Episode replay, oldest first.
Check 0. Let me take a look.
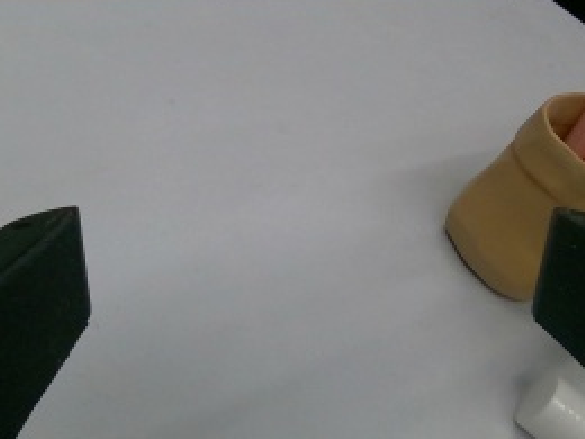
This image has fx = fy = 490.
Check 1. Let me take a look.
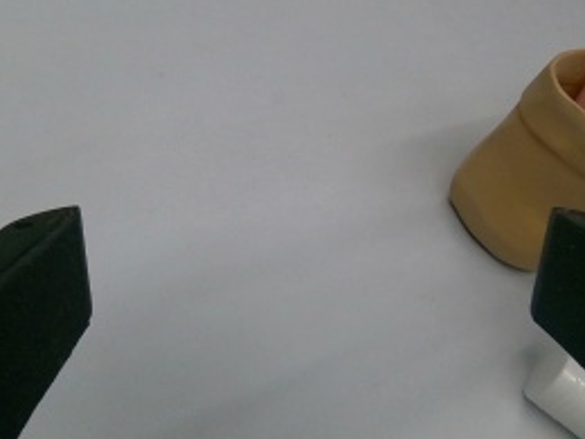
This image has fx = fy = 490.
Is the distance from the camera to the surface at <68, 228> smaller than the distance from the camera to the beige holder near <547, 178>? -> yes
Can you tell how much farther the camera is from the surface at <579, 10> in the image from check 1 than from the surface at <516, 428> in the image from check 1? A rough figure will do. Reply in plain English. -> Around 27 cm deeper.
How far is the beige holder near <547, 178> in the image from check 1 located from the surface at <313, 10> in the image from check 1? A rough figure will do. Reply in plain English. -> It comes to 21 cm.
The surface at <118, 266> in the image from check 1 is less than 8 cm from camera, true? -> no
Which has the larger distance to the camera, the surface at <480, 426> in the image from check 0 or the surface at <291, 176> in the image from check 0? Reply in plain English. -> The surface at <291, 176> in the image from check 0, I'd say.
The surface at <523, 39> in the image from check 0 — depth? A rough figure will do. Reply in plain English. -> I'd estimate 45 cm.
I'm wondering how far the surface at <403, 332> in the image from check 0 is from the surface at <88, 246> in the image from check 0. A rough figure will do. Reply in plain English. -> I get 14 cm.
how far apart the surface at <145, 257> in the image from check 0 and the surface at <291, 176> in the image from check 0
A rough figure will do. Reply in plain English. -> Approximately 9 cm.
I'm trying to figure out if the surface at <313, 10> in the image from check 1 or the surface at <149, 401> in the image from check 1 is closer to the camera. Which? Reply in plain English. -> The surface at <149, 401> in the image from check 1 sits closer.
